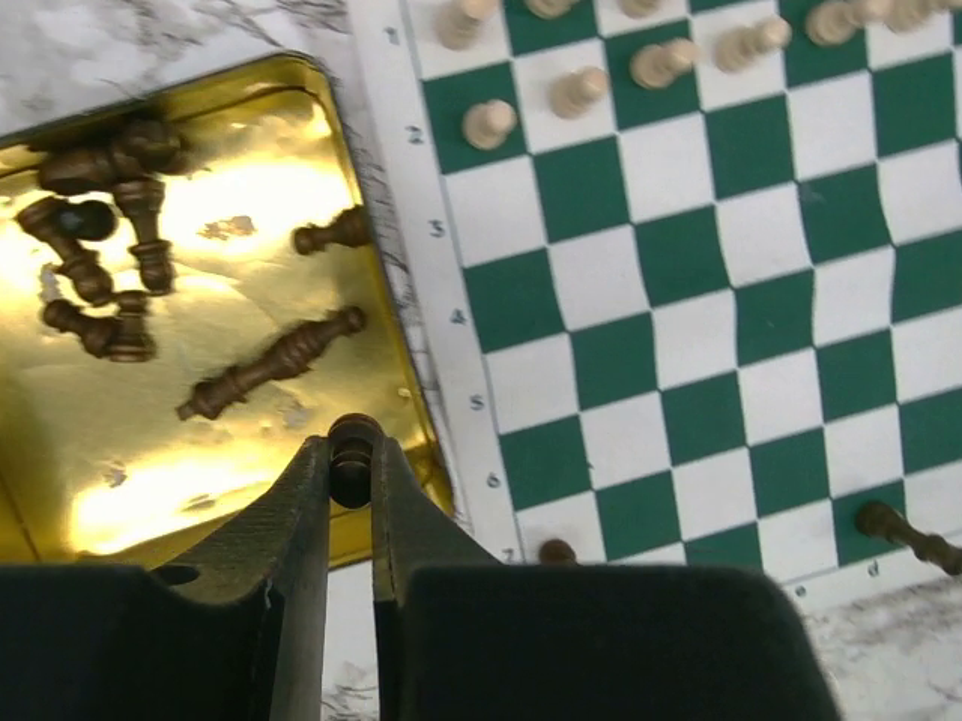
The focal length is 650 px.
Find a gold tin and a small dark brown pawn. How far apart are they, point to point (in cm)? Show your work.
Gold tin: at (62, 472), depth ≈ 26.3 cm
Small dark brown pawn: at (344, 233), depth ≈ 24.4 cm
Offset in the image plane ≈ 14.9 cm
Depth offset = 26.3 - 24.4 = 1.9 cm
Straight-line distance = √(offset in the image plane² + depth offset²) = √(14.9² + 1.9²) = 15.0 cm
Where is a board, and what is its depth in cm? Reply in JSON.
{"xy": [713, 266], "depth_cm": 27.6}
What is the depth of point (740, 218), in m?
0.273
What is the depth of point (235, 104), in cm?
24.4
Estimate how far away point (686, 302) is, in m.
0.277
